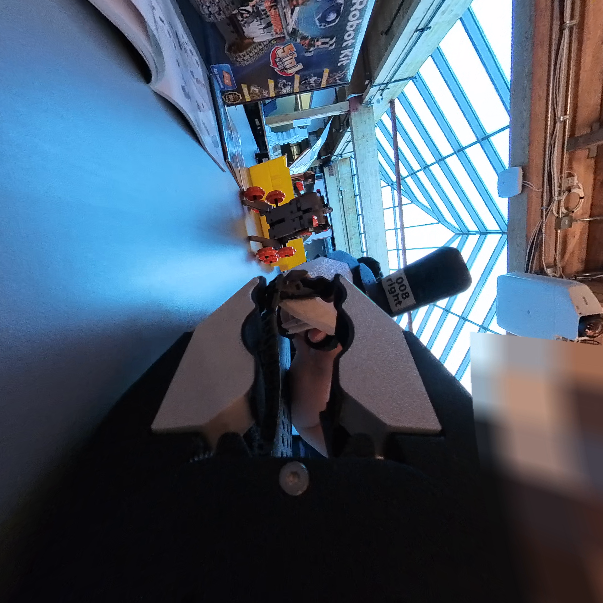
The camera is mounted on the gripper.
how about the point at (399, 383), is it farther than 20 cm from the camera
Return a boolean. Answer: False
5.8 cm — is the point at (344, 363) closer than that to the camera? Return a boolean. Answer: False
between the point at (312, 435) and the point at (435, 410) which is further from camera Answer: The point at (312, 435) is the more distant one.
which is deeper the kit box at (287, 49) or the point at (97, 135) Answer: That's the kit box at (287, 49).
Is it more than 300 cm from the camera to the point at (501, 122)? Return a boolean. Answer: True
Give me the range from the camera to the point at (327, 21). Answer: The depth is 31.6 cm.
